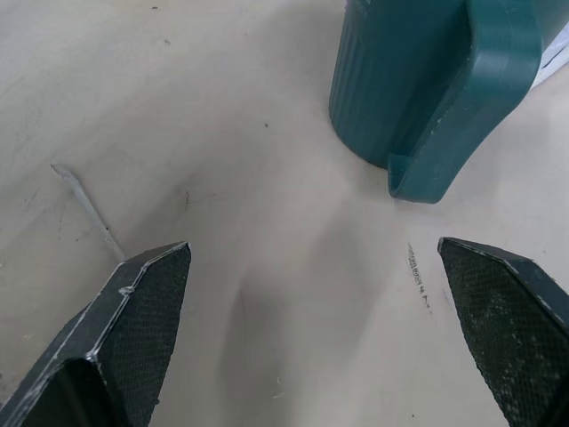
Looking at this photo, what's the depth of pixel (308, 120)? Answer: Approximately 17 centimetres
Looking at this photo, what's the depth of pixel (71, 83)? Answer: Approximately 17 centimetres
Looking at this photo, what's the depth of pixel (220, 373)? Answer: Approximately 11 centimetres
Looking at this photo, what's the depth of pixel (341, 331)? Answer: Approximately 12 centimetres
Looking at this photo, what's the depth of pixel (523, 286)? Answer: Approximately 7 centimetres
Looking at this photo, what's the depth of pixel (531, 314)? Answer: Approximately 7 centimetres
